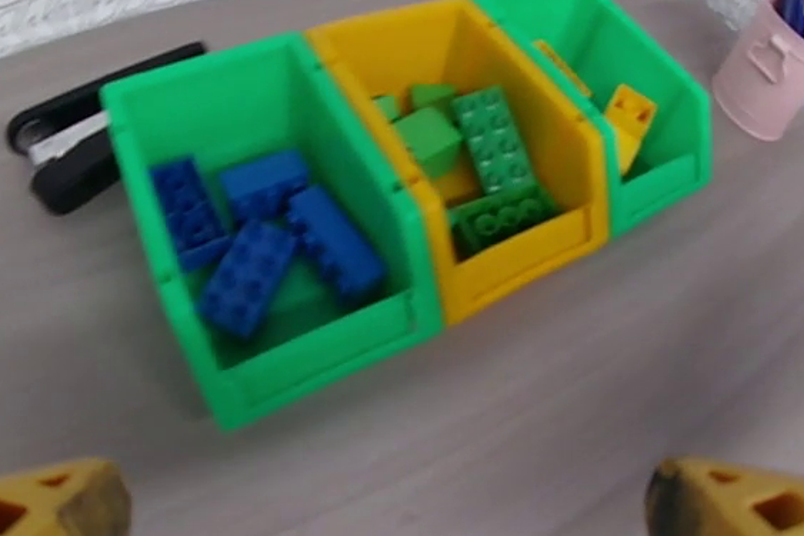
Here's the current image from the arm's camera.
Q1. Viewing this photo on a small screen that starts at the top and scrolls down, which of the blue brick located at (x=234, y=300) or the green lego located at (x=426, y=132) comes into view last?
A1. The blue brick

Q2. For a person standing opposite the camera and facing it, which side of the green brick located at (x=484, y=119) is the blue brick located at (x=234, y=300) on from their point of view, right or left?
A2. Right

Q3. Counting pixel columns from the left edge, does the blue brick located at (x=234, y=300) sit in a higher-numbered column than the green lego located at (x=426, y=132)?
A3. No

